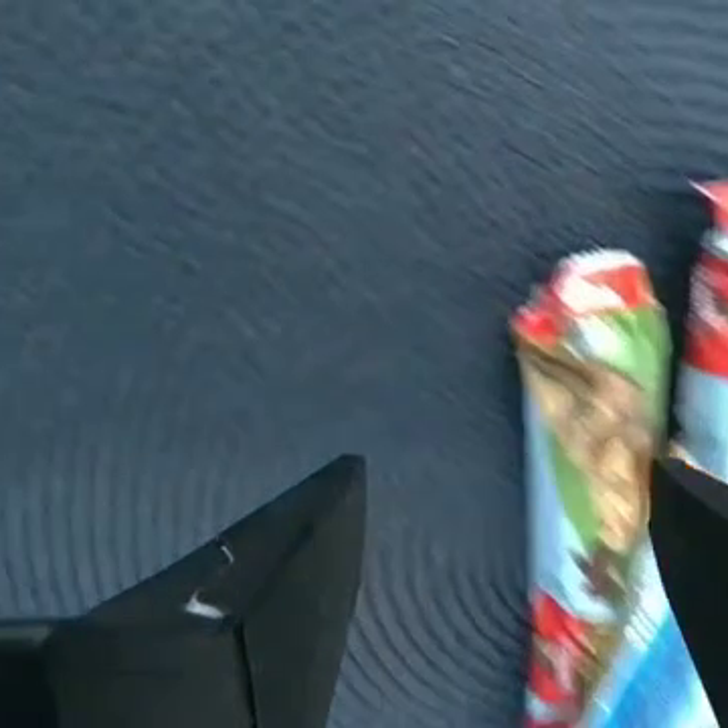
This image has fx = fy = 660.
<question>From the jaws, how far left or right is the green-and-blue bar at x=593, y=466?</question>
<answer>2.2 cm to the right.</answer>
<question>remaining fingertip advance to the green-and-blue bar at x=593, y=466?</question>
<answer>3.4 cm.</answer>
